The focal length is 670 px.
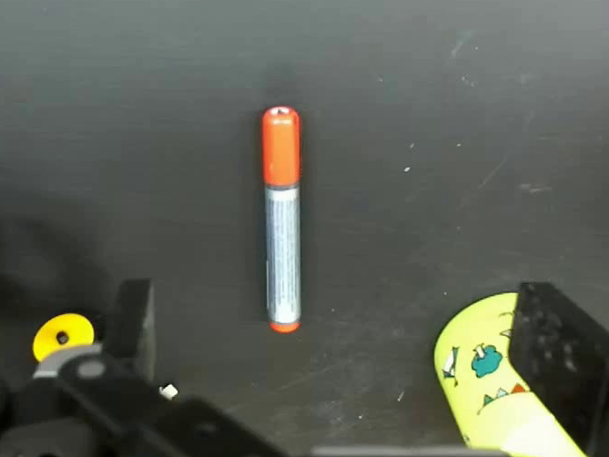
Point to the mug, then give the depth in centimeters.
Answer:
[485,364], 37.8 centimeters

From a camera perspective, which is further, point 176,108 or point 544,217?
point 544,217

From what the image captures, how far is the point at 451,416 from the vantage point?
0.455 m

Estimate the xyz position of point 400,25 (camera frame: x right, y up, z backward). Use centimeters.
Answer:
(4.5, 9.7, -32.9)

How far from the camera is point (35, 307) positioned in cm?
37.8

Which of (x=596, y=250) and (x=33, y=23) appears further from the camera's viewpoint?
(x=596, y=250)

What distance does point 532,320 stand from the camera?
0.160 m

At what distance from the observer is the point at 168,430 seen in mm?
90

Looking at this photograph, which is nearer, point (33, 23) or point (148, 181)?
point (33, 23)

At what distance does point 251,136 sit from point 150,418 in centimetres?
26.4

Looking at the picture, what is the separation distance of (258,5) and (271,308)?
0.546ft

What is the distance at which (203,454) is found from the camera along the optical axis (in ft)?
0.281

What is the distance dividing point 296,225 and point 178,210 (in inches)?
2.54

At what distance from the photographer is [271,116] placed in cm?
33.0

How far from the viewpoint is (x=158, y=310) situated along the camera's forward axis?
15.35 inches

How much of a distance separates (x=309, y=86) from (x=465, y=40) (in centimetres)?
7.7

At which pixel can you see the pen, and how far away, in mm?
[283, 217], 353 mm

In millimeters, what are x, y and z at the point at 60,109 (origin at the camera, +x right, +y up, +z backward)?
(-123, 60, -325)

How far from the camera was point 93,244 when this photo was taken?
0.363m
